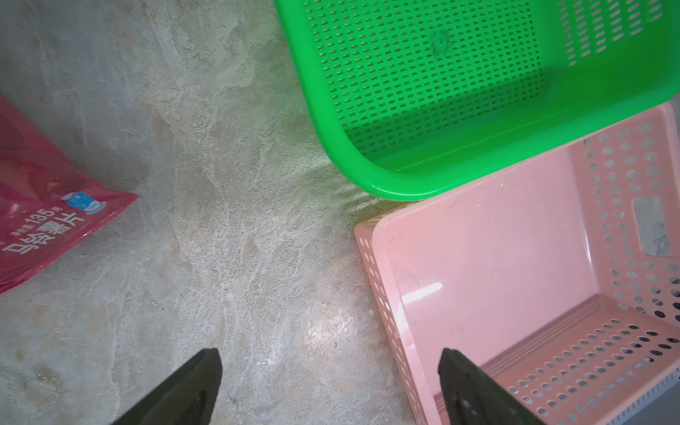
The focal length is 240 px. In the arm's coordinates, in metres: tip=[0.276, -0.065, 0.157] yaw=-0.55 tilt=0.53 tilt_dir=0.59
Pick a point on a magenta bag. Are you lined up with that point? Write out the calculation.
Magenta bag: at (55, 205)
Where the gripper would land: (297, 277)
Error right in the picture ≈ -0.153 m
Error up in the picture ≈ 0.061 m
Picture right, in the arm's axes = (cos(yaw), sin(yaw)) = (cos(-0.55), sin(-0.55)) = (0.853, -0.523)
Picture up, in the arm's axes = (-sin(yaw), cos(yaw)) = (0.523, 0.853)
Move = error right * picture right + error up * picture up = -0.153 * (0.853, -0.523) + 0.061 * (0.523, 0.853) = (-0.099, 0.132) m
Goal = tip + move = (0.276, -0.065) + (-0.099, 0.132) = (0.177, 0.067) m
Distance to move = sqrt((-0.099)^2 + 0.132^2) = 0.165 m
Lined up (within 0.02 m)? 0.165 >= 0.02, so no
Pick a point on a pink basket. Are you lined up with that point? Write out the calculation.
Pink basket: at (522, 270)
Where the gripper would land: (297, 277)
Error right in the picture ≈ 0.278 m
Error up in the picture ≈ -0.008 m, after correcting for the viewing angle (in raw pixels, the point is above the landing spot)
Picture right, in the arm's axes = (cos(yaw), sin(yaw)) = (cos(-0.55), sin(-0.55)) = (0.853, -0.523)
Picture up, in the arm's axes = (-sin(yaw), cos(yaw)) = (0.523, 0.853)
Move = error right * picture right + error up * picture up = 0.278 * (0.853, -0.523) + (-0.008) * (0.523, 0.853) = (0.233, -0.152) m
Goal = tip + move = (0.276, -0.065) + (0.233, -0.152) = (0.509, -0.217) m
Distance to move = sqrt(0.233^2 + (-0.152)^2) = 0.278 m
Lined up (within 0.02 m)? 0.278 >= 0.02, so no
